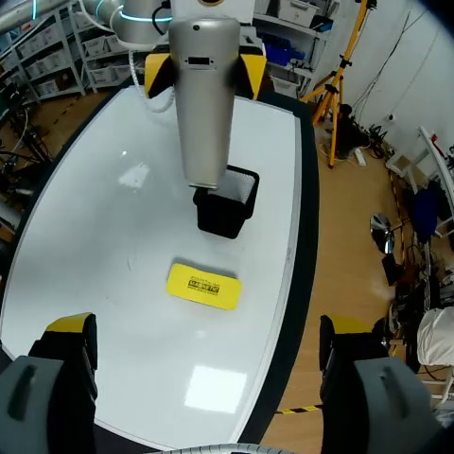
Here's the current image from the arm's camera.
The span of the yellow eraser at pixel x=210, y=288 from edge to edge is 4.5 cm.
Measured along its longest side, the yellow eraser at pixel x=210, y=288 is about 10.9 cm.
Seen from the camera, the yellow eraser at pixel x=210, y=288 lies at a depth of 28.5 cm.
